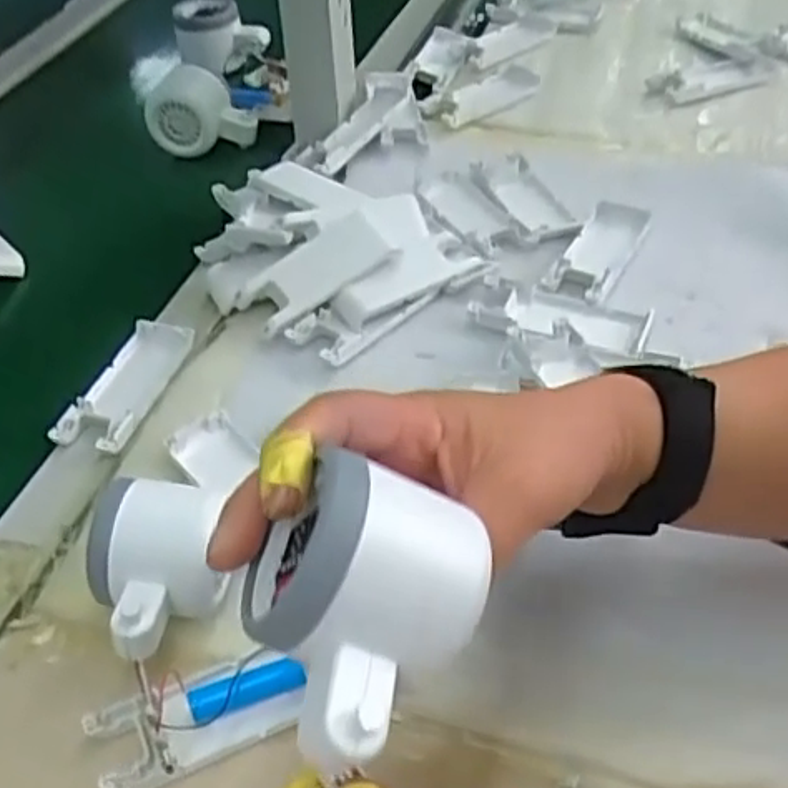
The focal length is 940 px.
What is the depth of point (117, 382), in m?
0.546
